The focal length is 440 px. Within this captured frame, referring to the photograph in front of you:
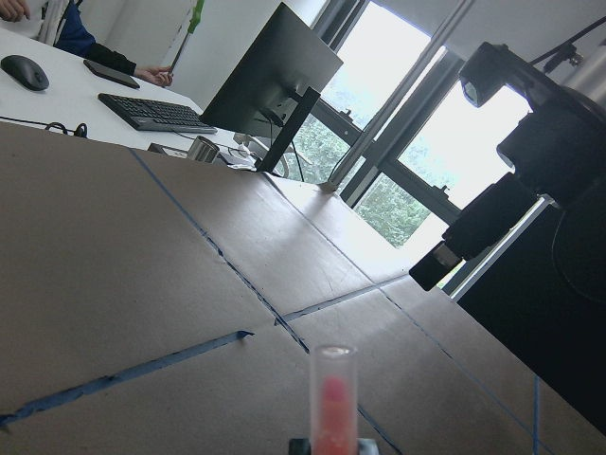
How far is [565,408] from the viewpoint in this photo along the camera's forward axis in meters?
1.075

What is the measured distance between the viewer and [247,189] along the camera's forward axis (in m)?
0.949

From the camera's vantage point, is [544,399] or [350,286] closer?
[350,286]

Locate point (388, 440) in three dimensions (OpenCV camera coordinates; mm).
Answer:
(102, 251, 526)

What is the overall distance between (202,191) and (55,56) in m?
0.743

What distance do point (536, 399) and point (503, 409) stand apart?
232mm

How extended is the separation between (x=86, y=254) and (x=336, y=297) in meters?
0.433

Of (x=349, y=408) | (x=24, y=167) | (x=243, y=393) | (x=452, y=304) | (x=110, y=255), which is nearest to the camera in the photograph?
(x=349, y=408)

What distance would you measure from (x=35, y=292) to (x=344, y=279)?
0.578 metres

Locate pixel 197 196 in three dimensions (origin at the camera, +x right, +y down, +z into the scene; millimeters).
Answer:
(-182, -57, 757)

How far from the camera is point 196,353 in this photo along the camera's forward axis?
44.5 centimetres

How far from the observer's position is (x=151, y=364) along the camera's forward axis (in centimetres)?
39.8

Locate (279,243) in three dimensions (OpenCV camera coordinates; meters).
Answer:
(-0.044, 0.024, 0.814)

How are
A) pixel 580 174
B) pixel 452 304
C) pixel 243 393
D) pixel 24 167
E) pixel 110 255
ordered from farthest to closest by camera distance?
1. pixel 452 304
2. pixel 24 167
3. pixel 110 255
4. pixel 243 393
5. pixel 580 174

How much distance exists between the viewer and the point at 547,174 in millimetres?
322

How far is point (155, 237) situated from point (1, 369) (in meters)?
0.279

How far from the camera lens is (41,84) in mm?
949

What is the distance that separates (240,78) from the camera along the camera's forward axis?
3.318ft

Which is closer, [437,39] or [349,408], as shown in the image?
[349,408]

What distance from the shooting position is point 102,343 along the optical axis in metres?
0.384

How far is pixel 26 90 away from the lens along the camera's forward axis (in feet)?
2.996

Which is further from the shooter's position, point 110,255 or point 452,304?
point 452,304

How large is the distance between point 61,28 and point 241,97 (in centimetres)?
91.5
